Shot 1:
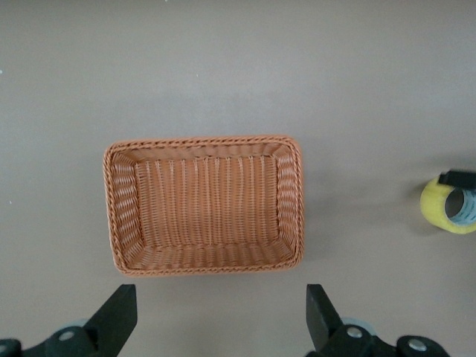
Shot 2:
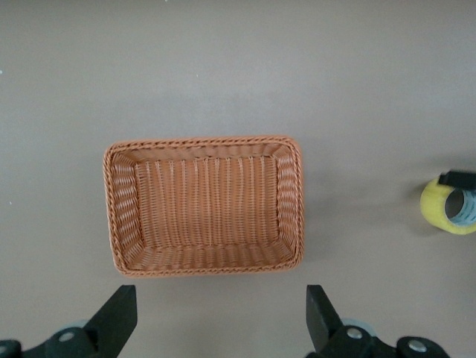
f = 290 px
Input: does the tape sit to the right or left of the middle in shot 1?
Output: right
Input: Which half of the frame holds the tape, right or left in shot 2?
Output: right
